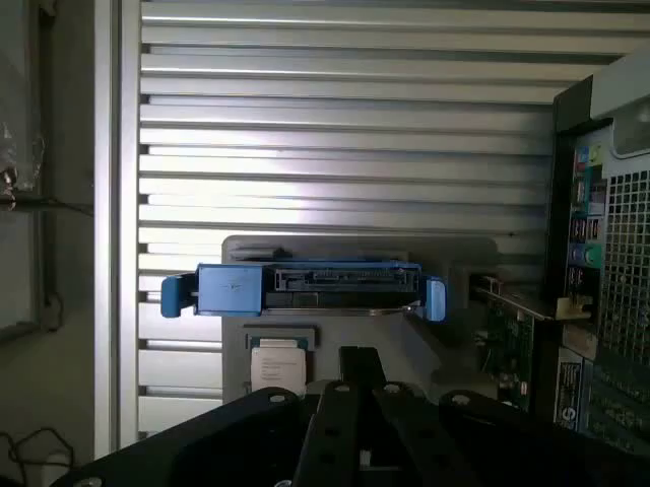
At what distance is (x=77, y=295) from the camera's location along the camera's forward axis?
1.162 metres

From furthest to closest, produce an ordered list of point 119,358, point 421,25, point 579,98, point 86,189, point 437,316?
point 86,189, point 119,358, point 421,25, point 579,98, point 437,316

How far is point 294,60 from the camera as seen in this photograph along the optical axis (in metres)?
0.313

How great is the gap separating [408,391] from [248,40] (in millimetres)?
300

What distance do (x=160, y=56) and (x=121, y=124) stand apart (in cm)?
6.3

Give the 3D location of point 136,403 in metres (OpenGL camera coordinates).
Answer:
(-0.157, -0.130, -0.332)

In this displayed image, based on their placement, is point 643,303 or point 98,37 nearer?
point 643,303

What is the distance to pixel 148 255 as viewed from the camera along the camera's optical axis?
326 millimetres

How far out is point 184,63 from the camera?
0.317 m

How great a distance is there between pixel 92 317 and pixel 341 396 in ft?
4.172

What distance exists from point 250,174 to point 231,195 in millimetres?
23

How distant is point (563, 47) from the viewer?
1.006ft

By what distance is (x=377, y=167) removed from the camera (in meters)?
0.317

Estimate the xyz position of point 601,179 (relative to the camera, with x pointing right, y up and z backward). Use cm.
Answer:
(18.5, 4.6, -26.3)

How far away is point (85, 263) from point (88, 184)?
0.229 meters

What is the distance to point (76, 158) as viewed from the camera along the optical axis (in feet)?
3.679

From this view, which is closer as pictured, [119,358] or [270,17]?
[270,17]

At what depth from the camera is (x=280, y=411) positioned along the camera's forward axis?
10.0cm

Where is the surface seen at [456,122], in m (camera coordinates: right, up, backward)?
(0.104, 0.099, -0.313)

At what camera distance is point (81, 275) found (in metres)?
1.157

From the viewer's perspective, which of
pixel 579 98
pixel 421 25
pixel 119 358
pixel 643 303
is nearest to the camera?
pixel 643 303

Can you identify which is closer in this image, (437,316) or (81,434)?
(437,316)
